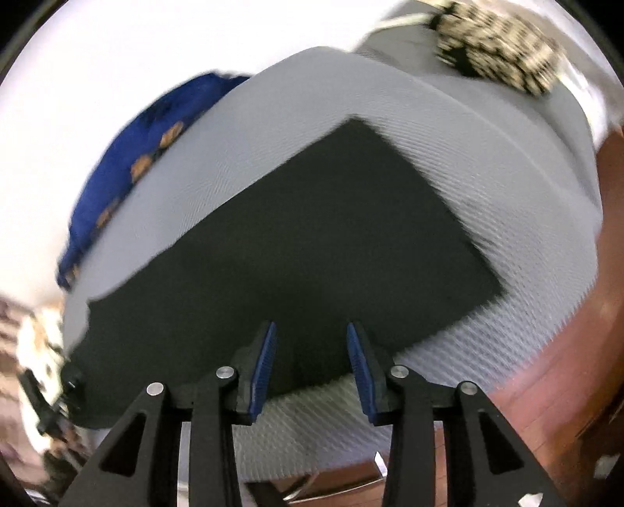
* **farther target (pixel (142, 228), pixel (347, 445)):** Pixel (142, 228).
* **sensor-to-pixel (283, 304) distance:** 158 mm.
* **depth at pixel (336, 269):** 152 mm.
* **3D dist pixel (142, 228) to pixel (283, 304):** 297 mm.
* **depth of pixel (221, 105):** 360 mm.
